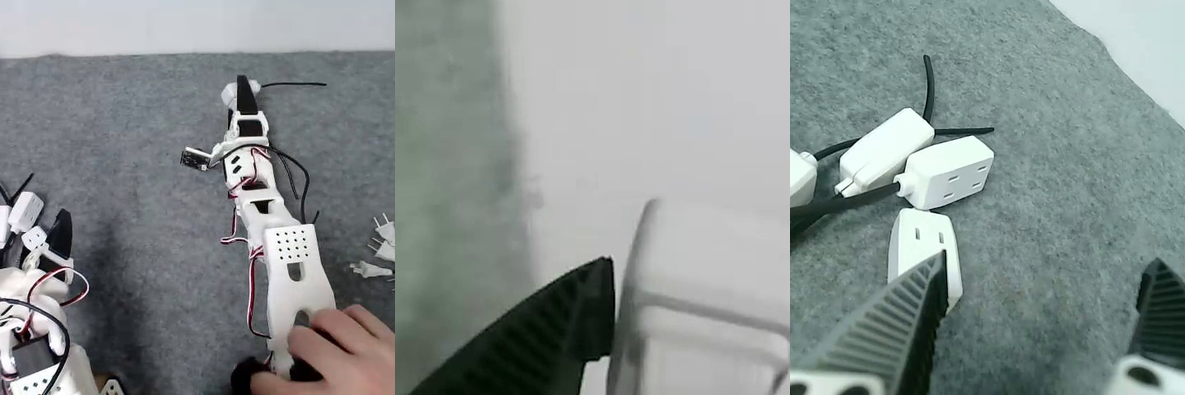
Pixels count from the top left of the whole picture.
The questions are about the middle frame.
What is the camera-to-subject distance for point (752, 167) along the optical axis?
23.4cm

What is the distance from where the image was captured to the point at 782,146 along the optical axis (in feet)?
0.76

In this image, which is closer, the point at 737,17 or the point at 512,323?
the point at 512,323

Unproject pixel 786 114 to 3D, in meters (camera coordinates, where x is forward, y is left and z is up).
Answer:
(0.226, -0.071, 0.030)

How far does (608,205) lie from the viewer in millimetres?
242

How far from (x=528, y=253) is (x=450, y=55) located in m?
0.08

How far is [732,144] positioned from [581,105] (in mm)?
57

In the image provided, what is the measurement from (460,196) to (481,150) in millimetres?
21

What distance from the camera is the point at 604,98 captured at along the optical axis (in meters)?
0.23

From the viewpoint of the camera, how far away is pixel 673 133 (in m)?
0.23

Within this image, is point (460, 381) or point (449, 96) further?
point (449, 96)

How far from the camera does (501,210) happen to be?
180mm

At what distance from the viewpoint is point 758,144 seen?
0.23 m

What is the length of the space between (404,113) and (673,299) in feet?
0.19

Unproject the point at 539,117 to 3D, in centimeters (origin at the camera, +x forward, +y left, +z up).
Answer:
(22.9, 1.9, 2.8)

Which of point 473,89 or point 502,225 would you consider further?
point 502,225

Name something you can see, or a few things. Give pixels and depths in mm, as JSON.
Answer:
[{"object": "held plug", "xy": [707, 301], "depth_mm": 104}]

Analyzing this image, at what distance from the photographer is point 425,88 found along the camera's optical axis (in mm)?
130
